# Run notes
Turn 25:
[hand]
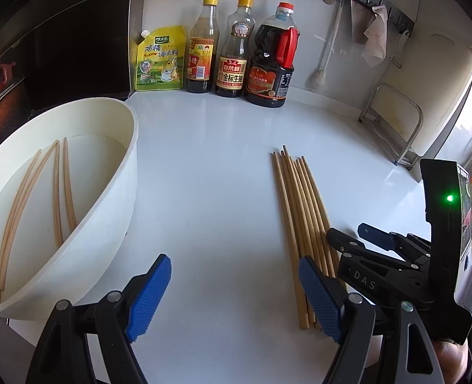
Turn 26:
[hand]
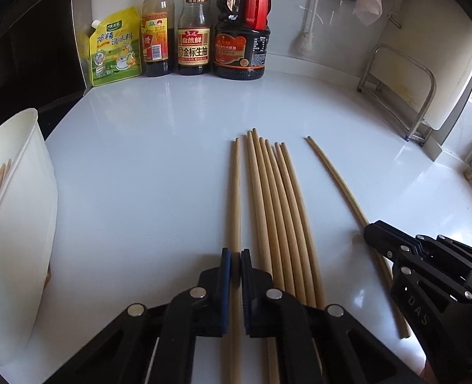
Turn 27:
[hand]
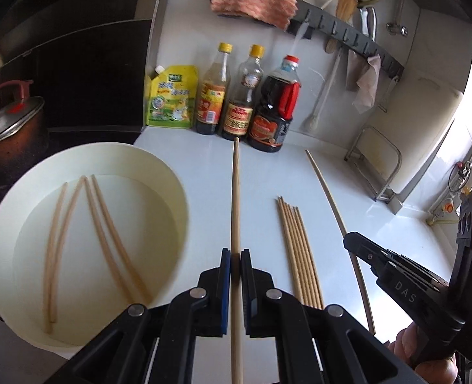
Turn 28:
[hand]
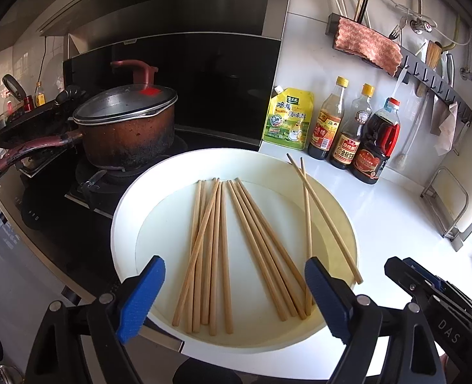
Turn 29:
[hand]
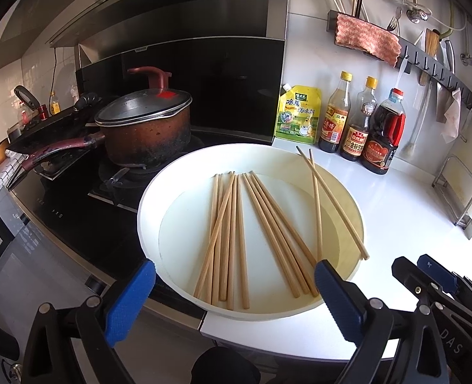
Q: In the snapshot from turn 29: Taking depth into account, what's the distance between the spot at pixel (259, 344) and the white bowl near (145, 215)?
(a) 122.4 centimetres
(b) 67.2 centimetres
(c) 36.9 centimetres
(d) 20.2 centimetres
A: d
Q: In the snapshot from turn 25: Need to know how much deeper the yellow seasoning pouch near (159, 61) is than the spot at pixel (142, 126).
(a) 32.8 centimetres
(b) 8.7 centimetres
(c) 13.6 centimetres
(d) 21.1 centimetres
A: b
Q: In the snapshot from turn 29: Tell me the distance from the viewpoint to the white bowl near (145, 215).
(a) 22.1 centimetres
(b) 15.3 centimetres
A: a
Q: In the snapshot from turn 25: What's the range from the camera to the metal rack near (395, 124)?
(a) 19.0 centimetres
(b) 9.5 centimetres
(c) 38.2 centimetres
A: c
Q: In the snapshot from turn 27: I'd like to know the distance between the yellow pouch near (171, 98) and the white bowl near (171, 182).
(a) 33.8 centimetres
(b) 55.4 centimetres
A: a
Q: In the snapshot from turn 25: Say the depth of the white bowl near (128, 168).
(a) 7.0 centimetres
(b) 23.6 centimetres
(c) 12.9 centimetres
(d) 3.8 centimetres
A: c
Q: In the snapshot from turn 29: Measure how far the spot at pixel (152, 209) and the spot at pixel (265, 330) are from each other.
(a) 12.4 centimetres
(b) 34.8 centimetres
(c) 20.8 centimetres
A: c
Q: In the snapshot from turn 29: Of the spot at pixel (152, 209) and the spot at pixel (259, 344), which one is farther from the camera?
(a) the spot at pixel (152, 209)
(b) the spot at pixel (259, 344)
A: a
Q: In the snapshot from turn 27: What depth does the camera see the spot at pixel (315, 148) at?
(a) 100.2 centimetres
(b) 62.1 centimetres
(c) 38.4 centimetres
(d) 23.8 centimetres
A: b
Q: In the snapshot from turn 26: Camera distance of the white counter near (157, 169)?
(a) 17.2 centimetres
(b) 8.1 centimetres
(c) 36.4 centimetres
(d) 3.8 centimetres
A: a
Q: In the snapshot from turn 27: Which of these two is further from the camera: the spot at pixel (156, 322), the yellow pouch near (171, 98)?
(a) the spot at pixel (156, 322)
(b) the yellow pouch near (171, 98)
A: b
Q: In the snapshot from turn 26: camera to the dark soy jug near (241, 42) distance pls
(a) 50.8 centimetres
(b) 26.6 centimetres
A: b
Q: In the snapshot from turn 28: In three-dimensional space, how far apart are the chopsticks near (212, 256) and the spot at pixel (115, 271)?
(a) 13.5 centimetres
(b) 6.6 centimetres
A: a
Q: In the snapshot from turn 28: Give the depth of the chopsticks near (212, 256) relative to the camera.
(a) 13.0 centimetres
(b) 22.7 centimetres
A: b
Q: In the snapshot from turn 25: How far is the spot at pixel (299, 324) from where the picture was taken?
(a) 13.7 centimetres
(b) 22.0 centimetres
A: a
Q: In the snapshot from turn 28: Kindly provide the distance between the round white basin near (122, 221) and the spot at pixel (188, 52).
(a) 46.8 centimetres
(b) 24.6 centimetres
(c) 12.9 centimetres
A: a
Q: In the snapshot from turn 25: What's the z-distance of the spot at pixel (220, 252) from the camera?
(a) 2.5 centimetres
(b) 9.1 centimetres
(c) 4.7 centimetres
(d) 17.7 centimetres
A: d
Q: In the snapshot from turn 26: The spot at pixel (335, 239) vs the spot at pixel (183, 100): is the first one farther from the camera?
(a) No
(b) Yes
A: a
